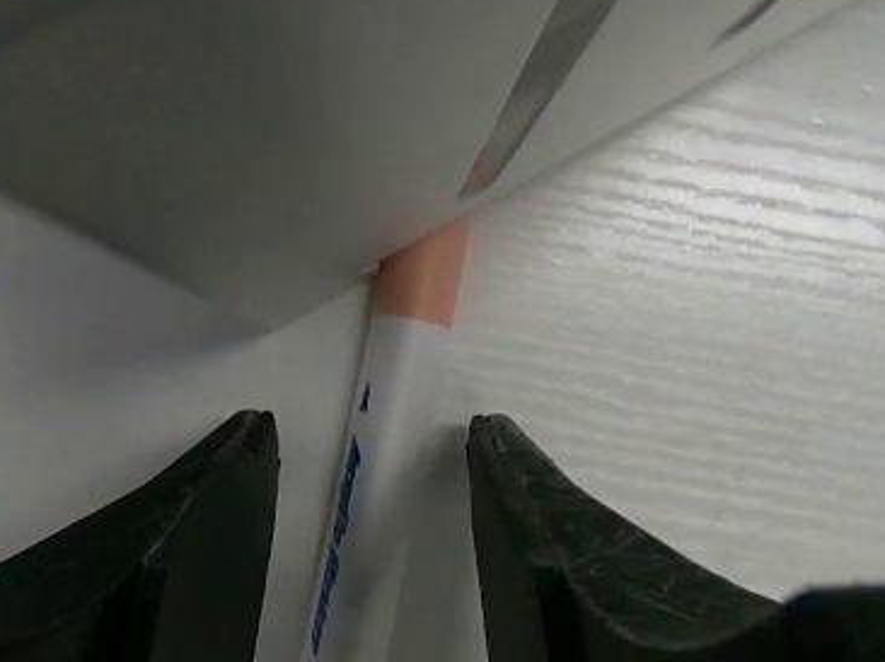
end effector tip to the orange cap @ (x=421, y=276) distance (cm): 2.6
